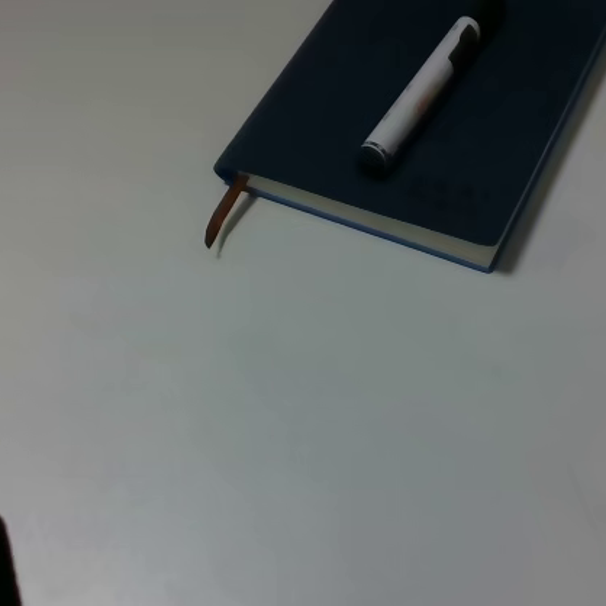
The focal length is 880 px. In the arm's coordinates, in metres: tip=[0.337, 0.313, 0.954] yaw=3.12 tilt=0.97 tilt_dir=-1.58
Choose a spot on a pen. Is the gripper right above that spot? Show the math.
Pen: pixel (424, 93)
Where the gripper would land: below the picture
Error right in the picture ≈ 0.034 m
Error up in the picture ≈ 0.302 m
Picture right, in the arm's axes = (cos(yaw), sin(yaw)) = (cos(3.12), sin(3.12)) = (-1.000, 0.022)
Picture up, in the arm's axes = (-sin(yaw), cos(yaw)) = (-0.022, -1.000)
Move = error right × picture right + error up × picture up = 0.034 × (-1.000, 0.022) + 0.302 × (-0.022, -1.000) = (-0.041, -0.301) m
Goal = tip + move = (0.337, 0.313) + (-0.041, -0.301) = (0.296, 0.012) m
Distance to move = √((-0.041)² + (-0.301)²) = 0.304 m
Lined up (within 0.02 m)? 0.304 ≥ 0.02, so no
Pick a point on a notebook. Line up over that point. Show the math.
Notebook: pixel (499, 145)
Where the gripper would land: below the picture
Error right in the picture ≈ 0.071 m
Error up in the picture ≈ 0.278 m
Picture right, in the arm's axes = (cos(yaw), sin(yaw)) = (cos(3.12), sin(3.12)) = (-1.000, 0.022)
Picture up, in the arm's axes = (-sin(yaw), cos(yaw)) = (-0.022, -1.000)
Move = error right × picture right + error up × picture up = 0.071 × (-1.000, 0.022) + 0.278 × (-0.022, -1.000) = (-0.077, -0.276) m
Goal = tip + move = (0.337, 0.313) + (-0.077, -0.276) = (0.260, 0.037) m
Distance to move = √((-0.077)² + (-0.276)²) = 0.287 m
Lined up before the move (within 0.02 m)? 0.287 ≥ 0.02, so no
